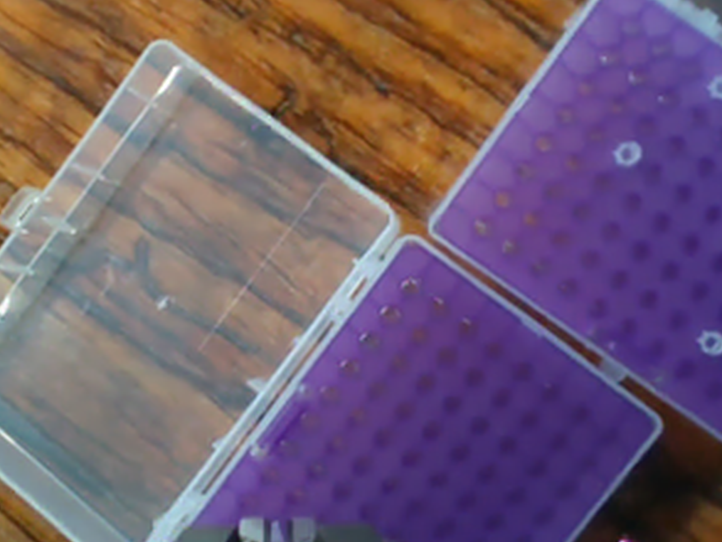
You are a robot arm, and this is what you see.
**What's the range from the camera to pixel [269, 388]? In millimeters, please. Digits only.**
302

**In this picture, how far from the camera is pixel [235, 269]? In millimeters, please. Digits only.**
330

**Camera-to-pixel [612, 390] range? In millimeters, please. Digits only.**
290

